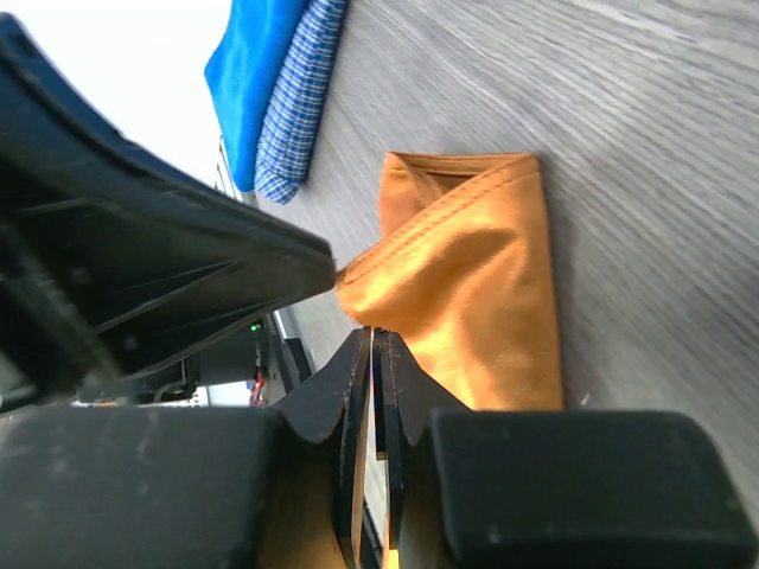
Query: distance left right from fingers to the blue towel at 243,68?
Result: 9.4 centimetres left
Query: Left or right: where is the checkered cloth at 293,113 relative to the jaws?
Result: left
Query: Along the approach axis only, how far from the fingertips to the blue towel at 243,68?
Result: 23.9 centimetres
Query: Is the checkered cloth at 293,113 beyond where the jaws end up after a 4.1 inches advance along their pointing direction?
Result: yes
